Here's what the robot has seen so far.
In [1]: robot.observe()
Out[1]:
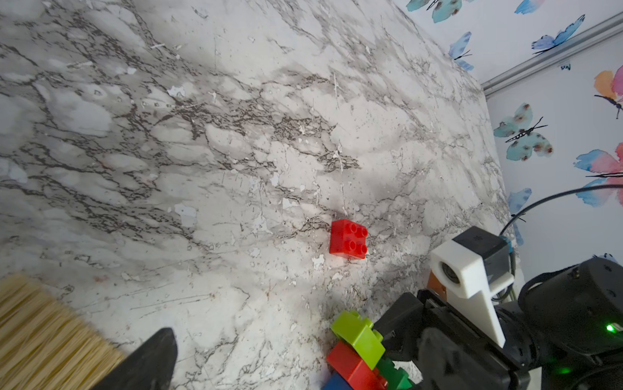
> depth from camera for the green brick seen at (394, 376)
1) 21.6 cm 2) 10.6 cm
1
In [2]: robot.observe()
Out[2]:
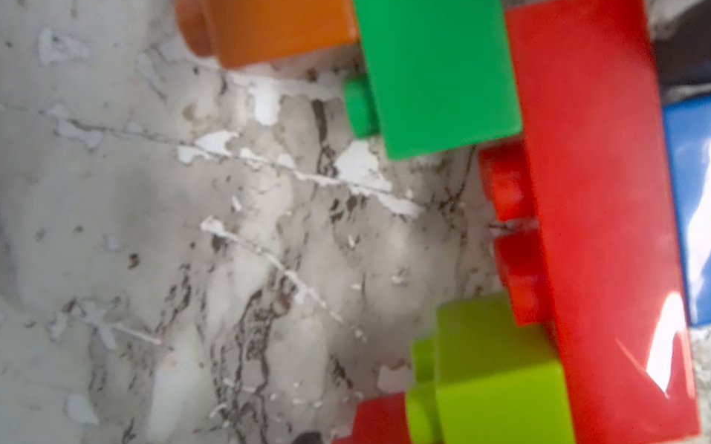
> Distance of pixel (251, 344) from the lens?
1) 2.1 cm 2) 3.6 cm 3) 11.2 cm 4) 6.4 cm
3
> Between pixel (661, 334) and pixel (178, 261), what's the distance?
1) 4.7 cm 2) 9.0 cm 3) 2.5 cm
2
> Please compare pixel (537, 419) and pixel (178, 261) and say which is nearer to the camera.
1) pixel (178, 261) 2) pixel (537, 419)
2
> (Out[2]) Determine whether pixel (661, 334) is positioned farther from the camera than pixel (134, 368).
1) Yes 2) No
2
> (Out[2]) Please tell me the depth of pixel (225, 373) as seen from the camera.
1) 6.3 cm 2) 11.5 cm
2
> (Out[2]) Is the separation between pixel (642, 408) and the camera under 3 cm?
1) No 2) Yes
1
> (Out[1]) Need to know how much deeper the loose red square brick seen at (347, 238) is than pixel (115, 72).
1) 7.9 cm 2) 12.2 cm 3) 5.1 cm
1
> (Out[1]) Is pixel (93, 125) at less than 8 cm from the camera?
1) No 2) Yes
1
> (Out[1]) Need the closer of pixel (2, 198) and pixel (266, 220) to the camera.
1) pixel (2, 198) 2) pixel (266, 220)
1
